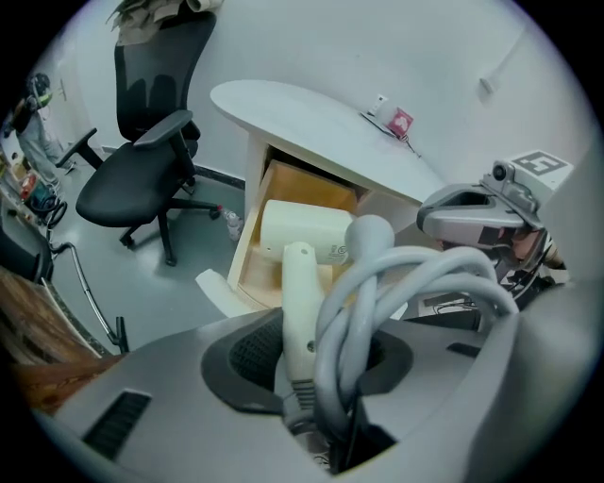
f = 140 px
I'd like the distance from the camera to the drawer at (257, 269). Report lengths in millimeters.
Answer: about 284 millimetres
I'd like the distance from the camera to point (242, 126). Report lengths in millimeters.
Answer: about 125 millimetres
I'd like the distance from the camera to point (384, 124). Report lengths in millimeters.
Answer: about 477 millimetres
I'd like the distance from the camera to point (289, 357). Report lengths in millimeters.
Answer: about 87 millimetres
